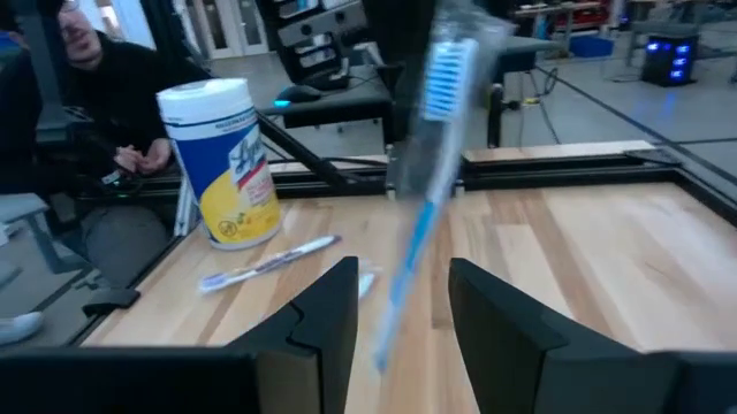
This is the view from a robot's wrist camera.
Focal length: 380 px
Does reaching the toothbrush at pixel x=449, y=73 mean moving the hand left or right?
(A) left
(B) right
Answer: (B) right
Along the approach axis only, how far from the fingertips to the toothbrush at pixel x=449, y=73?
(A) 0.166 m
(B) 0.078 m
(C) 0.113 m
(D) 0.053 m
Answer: (D) 0.053 m
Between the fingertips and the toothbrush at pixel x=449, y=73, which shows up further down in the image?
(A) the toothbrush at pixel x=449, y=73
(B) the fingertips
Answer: (B) the fingertips
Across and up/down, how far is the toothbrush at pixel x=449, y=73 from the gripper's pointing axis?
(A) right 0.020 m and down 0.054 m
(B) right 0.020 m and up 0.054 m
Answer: (B) right 0.020 m and up 0.054 m
